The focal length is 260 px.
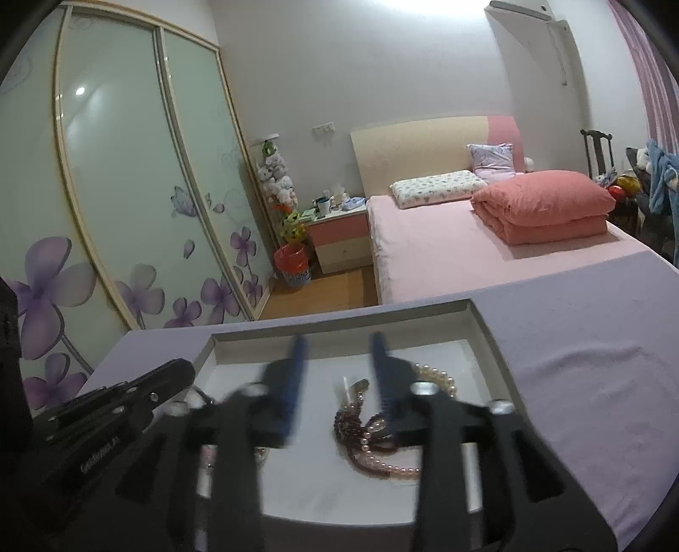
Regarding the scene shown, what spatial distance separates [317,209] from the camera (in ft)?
6.563

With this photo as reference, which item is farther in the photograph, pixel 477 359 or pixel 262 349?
pixel 262 349

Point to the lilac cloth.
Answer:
[593,361]

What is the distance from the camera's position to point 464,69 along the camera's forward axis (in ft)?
4.739

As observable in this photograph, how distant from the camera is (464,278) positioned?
84.8 centimetres

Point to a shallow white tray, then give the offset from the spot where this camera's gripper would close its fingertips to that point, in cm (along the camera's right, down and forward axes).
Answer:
[339, 327], offset (0.0, 1.9, 15.3)

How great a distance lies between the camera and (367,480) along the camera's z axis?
148 millimetres

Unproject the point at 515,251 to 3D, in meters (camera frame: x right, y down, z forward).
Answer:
(0.728, -0.105, 0.894)

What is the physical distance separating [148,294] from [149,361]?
738 millimetres

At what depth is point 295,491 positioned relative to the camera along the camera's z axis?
149 mm

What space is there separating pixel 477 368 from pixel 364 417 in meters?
0.114

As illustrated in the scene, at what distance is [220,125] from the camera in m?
1.557

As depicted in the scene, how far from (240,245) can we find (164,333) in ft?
4.547

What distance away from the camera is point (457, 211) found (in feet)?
4.546

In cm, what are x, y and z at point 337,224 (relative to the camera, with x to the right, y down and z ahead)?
(-1.1, -38.1, 186.3)

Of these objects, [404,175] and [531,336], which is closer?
[531,336]

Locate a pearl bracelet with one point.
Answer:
[436, 378]

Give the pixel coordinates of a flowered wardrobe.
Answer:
(106, 191)

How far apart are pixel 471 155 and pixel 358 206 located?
3.325 ft

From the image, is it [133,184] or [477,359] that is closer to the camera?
[477,359]

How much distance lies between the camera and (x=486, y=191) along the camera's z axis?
1100mm
